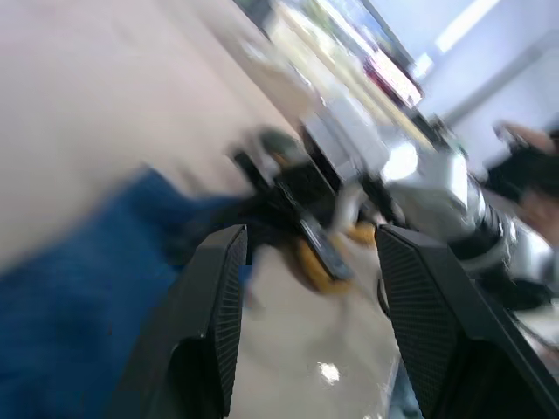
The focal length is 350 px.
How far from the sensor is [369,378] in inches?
9.31

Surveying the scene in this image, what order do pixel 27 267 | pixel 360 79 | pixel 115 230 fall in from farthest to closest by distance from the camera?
1. pixel 360 79
2. pixel 115 230
3. pixel 27 267

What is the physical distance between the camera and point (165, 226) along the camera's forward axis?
182mm

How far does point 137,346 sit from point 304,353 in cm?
16.7

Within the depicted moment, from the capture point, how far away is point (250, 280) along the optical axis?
0.718ft

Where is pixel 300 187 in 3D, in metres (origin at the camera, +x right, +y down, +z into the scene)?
(0.012, -0.016, 0.214)

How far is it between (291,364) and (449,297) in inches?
5.98

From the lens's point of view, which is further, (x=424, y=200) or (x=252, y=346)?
(x=424, y=200)

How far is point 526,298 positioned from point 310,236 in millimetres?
226

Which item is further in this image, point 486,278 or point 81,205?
point 486,278

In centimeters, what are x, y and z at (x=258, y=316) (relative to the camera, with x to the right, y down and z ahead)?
(-1.3, 6.2, 20.4)

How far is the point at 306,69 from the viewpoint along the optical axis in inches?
19.53

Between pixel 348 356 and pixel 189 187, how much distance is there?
0.159 metres

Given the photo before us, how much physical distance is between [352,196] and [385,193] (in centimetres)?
2.6

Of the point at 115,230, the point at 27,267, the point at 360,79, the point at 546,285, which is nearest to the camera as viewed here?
the point at 27,267

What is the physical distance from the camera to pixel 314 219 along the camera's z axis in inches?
8.22

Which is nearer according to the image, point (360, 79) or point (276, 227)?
point (276, 227)

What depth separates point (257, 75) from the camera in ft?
1.655

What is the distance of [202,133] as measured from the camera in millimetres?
289

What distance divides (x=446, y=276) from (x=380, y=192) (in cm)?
10.7

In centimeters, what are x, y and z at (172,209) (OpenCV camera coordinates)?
(-5.9, -0.2, 18.9)

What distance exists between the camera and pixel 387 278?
3.80 inches

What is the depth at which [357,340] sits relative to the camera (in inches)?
10.00
